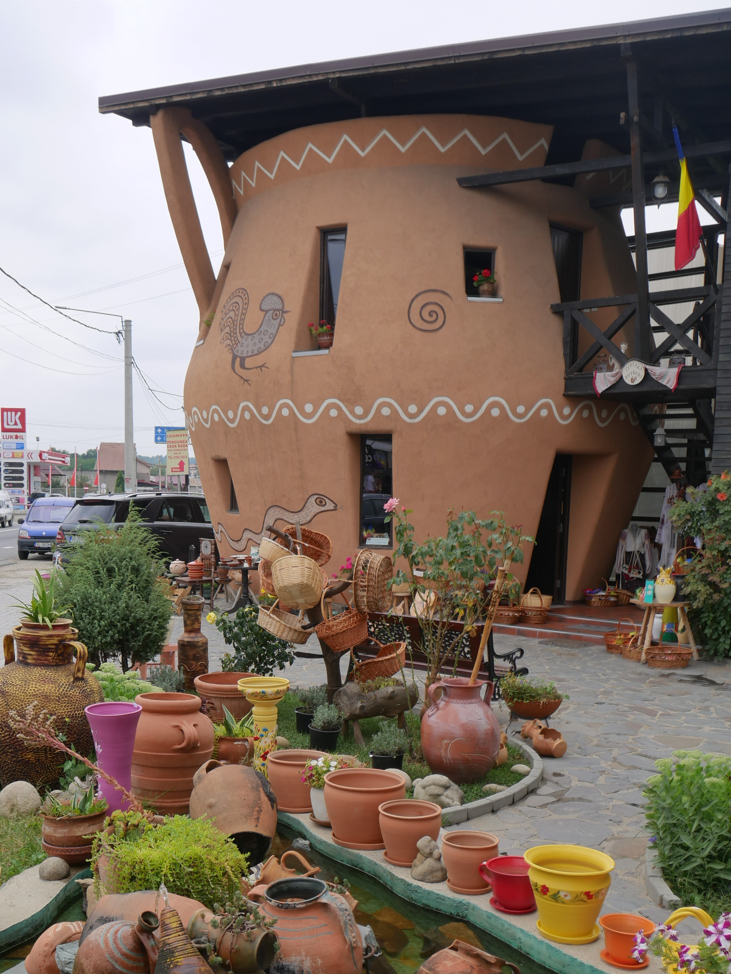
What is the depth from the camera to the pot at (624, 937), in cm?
368.5
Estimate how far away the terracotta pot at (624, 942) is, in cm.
368.5
